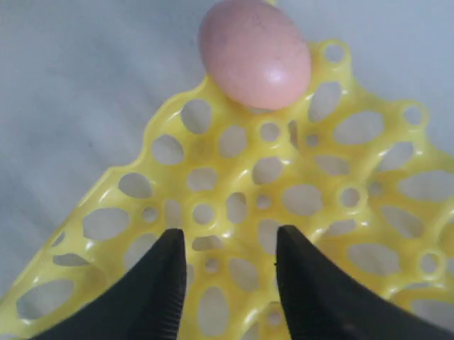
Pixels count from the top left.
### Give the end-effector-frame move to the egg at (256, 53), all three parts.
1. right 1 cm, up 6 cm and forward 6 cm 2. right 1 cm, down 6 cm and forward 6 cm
1

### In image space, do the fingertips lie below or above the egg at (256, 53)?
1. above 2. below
2

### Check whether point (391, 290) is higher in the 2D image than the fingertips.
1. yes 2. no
2

